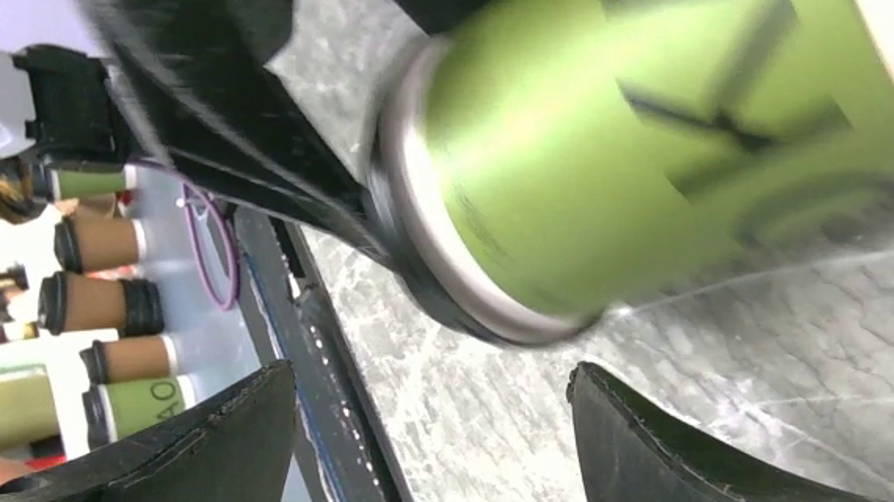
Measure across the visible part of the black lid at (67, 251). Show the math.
True span ≈ 6.5 cm
Edges: (61, 222), (71, 270)
Span in pixels = √((71 - 61)² + (270 - 222)²) = 49 px
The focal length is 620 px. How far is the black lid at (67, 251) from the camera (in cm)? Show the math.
Distance = focal length × true span / span in pixels = 620 × 6.5 / 49 = 82.2 cm
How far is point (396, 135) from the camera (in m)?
0.14
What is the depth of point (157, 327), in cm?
84.6
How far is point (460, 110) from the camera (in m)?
0.13
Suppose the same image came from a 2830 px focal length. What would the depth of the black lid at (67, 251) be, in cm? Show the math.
Distance = focal length × true span / span in pixels = 2830 × 6.5 / 49 = 375.4 cm
